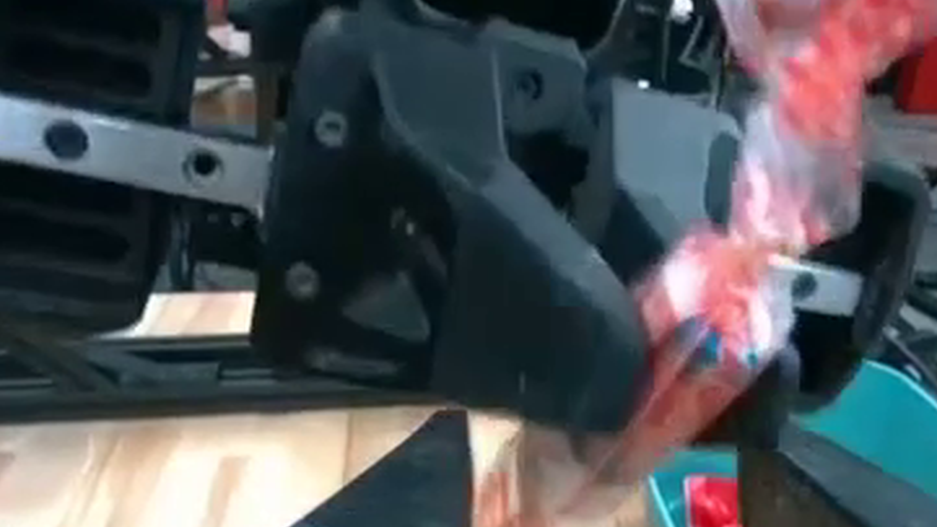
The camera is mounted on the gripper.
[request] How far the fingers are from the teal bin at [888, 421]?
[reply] 36.5 centimetres.
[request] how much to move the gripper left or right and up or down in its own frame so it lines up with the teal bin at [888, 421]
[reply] 16.5 centimetres to the right, then 14.8 centimetres down.
